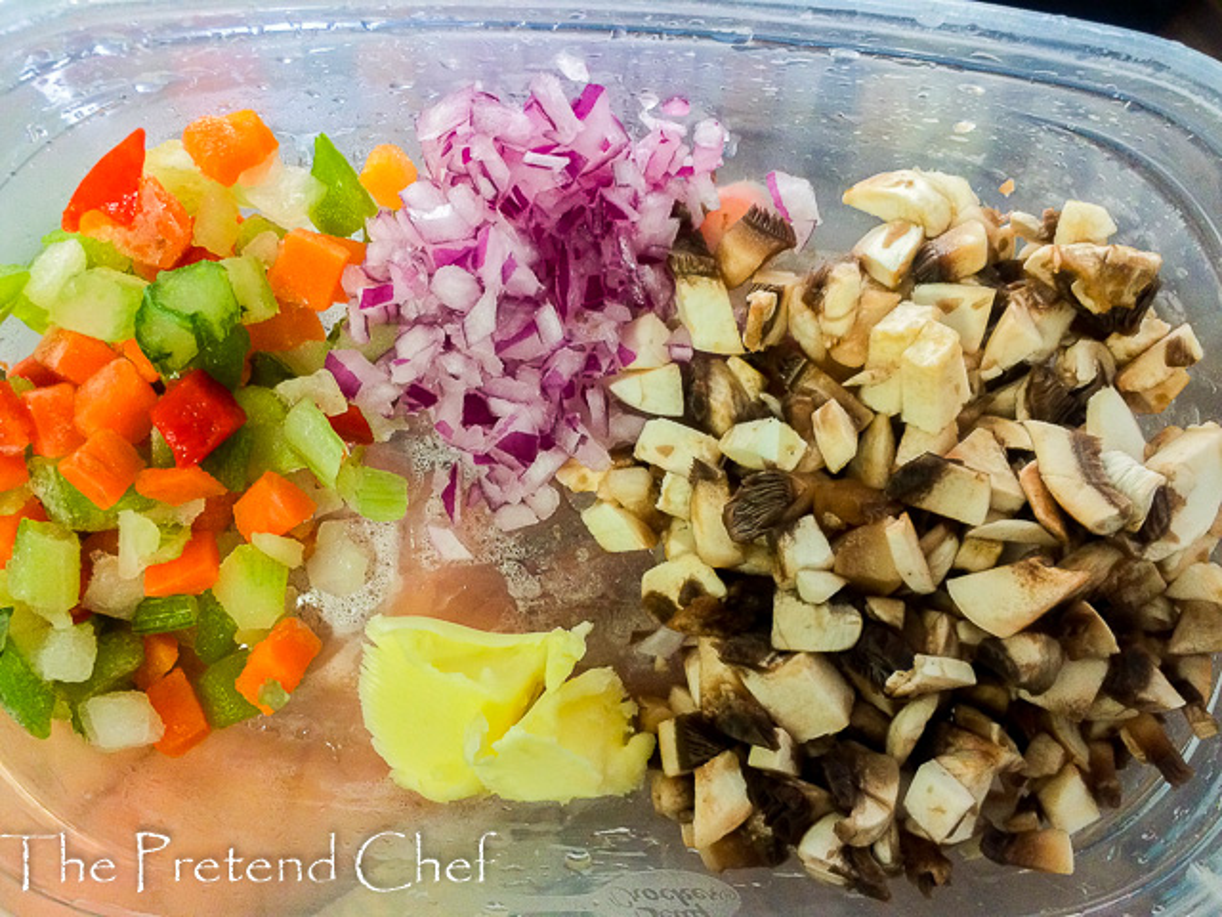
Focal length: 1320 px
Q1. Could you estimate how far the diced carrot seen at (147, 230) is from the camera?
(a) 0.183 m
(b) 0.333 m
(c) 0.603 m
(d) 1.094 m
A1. a

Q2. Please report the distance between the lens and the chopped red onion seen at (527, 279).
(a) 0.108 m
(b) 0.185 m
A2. b

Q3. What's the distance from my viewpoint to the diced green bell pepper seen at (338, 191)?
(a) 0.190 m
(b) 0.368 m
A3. a

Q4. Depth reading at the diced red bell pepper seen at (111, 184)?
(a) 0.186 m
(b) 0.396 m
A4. a

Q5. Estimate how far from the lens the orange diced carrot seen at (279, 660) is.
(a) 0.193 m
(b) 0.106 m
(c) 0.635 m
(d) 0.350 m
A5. a

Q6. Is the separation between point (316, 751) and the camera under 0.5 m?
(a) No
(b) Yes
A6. b

